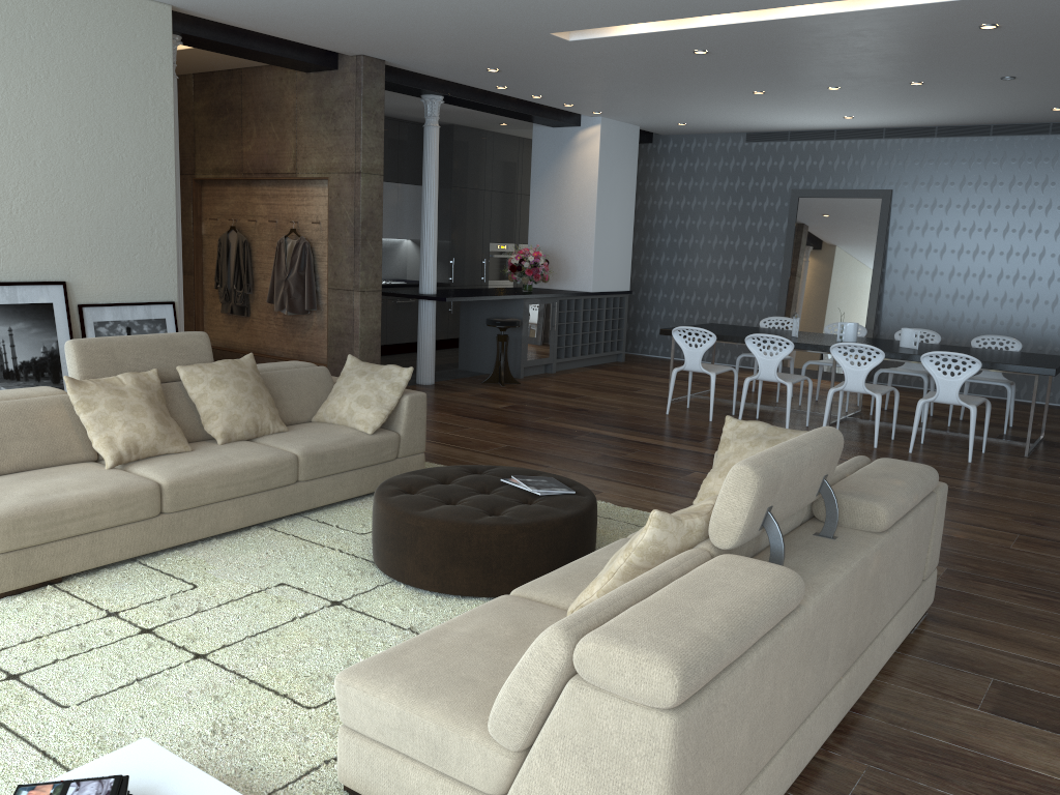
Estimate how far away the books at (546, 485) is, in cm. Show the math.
Edge pixels: (510, 479), (575, 492)
Physical size ≈ 31.7 cm
Size in the image = √((575 − 510)² + (492 − 479)²) = 66 px
Focal length ≈ 920 px
Depth = focal length × physical size ÷ size in the image = 920 × 31.7 ÷ 66 = 441.9 cm
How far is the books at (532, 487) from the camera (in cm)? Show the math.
Edge pixels: (503, 483), (567, 487)
Physical size ≈ 30.9 cm
Size in the image = √((567 − 503)² + (487 − 483)²) = 64 px
Depth = focal length × physical size ÷ size in the image = 920 × 30.9 ÷ 64 = 444.2 cm
